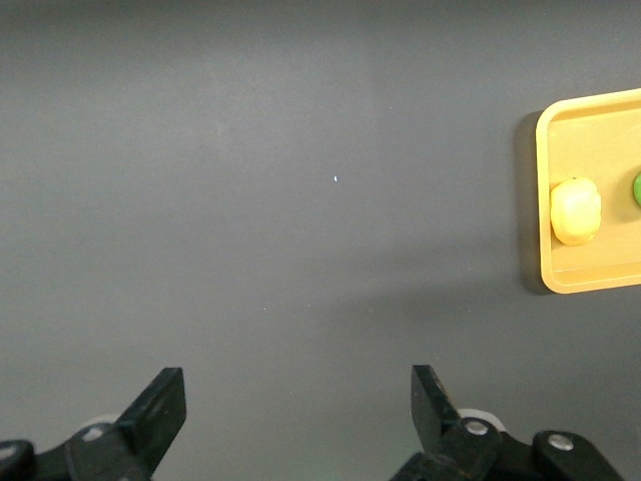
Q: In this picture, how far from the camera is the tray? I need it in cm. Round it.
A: 55 cm
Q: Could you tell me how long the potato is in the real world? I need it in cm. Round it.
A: 9 cm
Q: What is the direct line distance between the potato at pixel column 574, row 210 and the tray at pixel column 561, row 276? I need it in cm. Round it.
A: 11 cm
